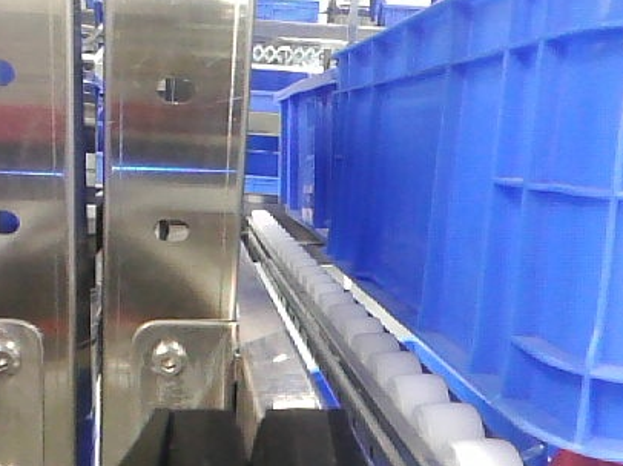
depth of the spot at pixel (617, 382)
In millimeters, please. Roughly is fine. 236 millimetres
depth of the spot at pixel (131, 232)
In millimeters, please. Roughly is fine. 237 millimetres
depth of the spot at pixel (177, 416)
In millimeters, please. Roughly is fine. 112 millimetres
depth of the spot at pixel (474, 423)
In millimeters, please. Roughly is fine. 305 millimetres
